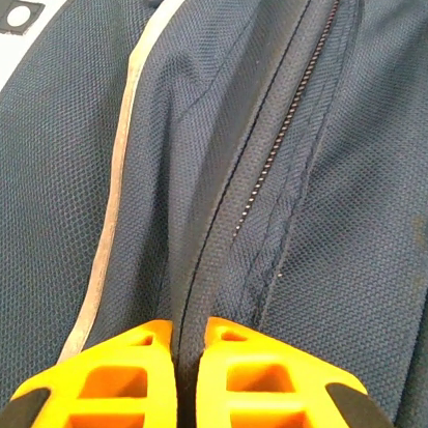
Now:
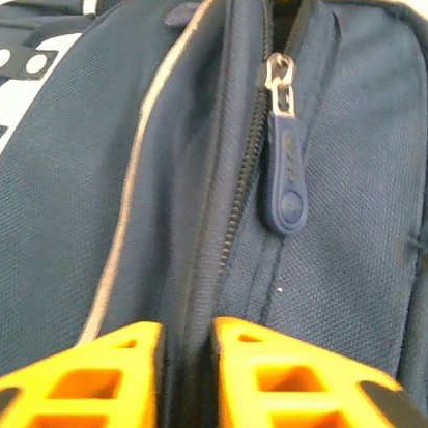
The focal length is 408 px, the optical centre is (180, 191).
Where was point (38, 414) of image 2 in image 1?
on the gripper
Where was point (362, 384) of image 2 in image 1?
on the gripper
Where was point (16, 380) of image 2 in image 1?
on the gripper
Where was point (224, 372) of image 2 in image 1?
on the gripper
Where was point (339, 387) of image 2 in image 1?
on the gripper
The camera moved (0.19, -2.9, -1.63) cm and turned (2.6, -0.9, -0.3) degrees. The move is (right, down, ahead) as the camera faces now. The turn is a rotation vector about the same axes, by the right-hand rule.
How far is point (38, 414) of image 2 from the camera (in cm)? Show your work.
In image 1: it moves with the camera, so can't triangulate
Depth ≈ 5.8 cm
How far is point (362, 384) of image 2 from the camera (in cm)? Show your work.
In image 1: it moves with the camera, so can't triangulate
Depth ≈ 6.2 cm
